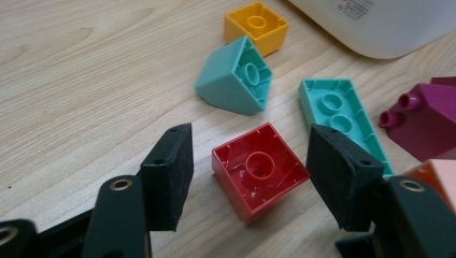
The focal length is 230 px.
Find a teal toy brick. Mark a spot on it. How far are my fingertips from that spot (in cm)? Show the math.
Where the fingertips would meet: at (248, 144), depth ~ 11.4 cm
Teal toy brick: at (233, 83), depth ~ 12.1 cm
Forward = object depth - fingertip depth = 12.1 - 11.4 = 0.7 cm
Right of the fingertips ~ -0.7 cm
Down from the fingertips ~ -3.1 cm
Total distance = sqrt(forward**2 + right**2 + down**2) = sqrt(0.7**2 + (-0.7)**2 + (-3.1)**2) = 3.3 cm
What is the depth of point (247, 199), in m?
0.097
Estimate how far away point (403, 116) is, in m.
0.130
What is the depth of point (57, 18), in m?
0.173
